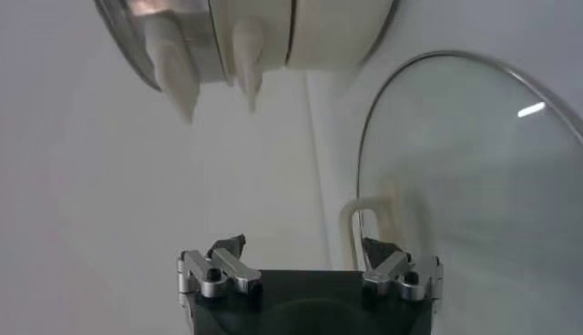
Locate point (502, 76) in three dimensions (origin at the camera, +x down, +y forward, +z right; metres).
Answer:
(-0.049, 0.156, 0.110)

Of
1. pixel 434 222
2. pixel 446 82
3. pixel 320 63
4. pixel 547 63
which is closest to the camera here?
pixel 547 63

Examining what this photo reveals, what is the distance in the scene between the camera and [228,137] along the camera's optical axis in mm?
590

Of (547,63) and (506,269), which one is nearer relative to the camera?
(547,63)

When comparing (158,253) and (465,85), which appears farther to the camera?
(158,253)

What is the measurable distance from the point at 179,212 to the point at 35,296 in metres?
0.27

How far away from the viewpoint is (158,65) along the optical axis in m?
0.21

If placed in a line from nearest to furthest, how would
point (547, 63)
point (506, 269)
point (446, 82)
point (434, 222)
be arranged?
point (547, 63), point (506, 269), point (446, 82), point (434, 222)

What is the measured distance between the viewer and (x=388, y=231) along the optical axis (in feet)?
0.98

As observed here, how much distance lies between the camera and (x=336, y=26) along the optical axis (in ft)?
0.76

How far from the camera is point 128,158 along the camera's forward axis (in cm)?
56.1

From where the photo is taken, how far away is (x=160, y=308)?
53.3 centimetres

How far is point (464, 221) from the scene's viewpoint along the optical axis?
0.653ft

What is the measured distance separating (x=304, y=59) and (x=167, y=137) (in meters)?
0.41

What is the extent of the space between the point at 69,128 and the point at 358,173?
539 millimetres

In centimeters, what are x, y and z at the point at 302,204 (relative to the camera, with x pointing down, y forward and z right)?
(7.0, 59.0, 1.9)

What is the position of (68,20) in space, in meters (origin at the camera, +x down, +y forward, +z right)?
(-0.292, 0.584, -0.442)

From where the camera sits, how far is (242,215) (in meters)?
0.57

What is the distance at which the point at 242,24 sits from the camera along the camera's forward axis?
0.21 m

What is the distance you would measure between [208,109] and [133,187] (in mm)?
202

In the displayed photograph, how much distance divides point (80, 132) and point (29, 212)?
6.49 inches

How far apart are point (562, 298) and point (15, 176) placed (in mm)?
744

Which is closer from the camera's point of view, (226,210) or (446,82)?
(446,82)
